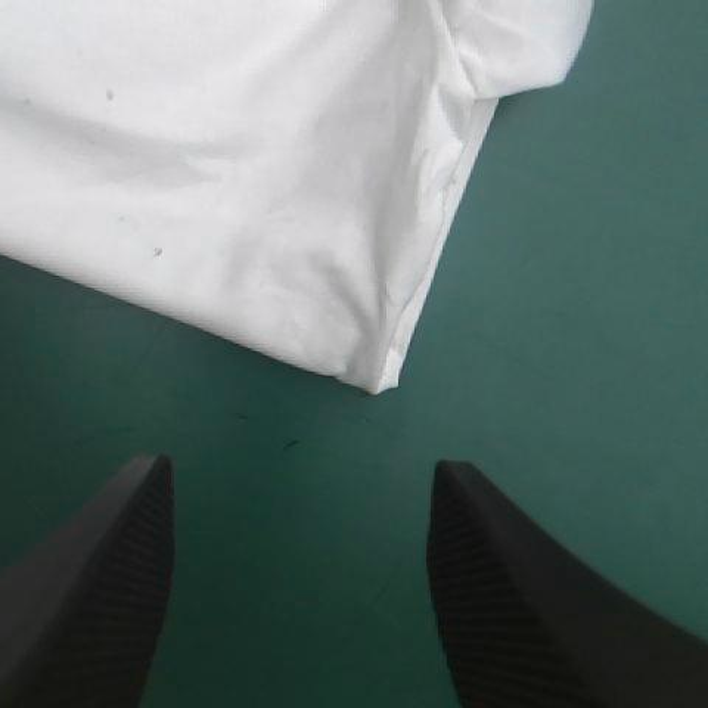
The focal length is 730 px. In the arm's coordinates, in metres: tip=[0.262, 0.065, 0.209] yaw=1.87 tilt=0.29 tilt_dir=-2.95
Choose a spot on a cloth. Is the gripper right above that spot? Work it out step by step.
Cloth: pixel (244, 168)
Going straight down, the gripper lands at: (284, 385)
Gap right in the picture ≈ -0.015 m
Gap up in the picture ≈ 0.071 m
Picture right, in the arm's axes = (cos(yaw), sin(yaw)) = (cos(1.87), sin(1.87)) = (-0.295, 0.956)
Picture up, in the arm's axes = (-sin(yaw), cos(yaw)) = (-0.956, -0.295)
Move = gap right × picture right + gap up × picture up = -0.015 × (-0.295, 0.956) + 0.071 × (-0.956, -0.295) = (-0.063, -0.035) m
New position = tip + move = (0.262, 0.065) + (-0.063, -0.035) = (0.199, 0.030) m
Distance to move = √((-0.063)² + (-0.035)²) = 0.072 m
Lined up (within 0.02 m)? 0.072 ≥ 0.02, so no
